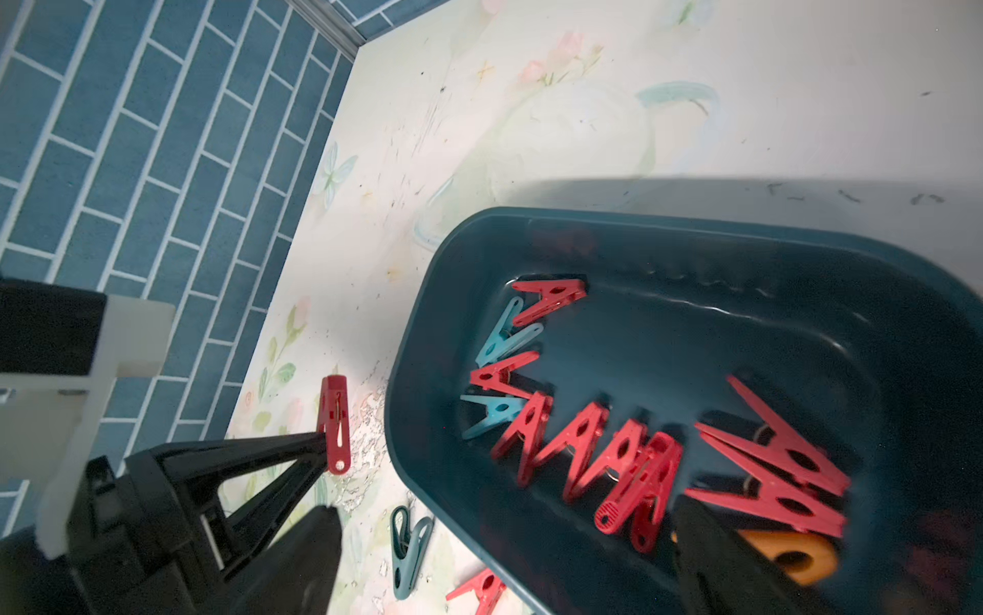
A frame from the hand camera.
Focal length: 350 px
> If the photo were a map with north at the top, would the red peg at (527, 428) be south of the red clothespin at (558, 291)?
Yes
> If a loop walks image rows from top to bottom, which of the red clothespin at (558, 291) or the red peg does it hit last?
The red peg
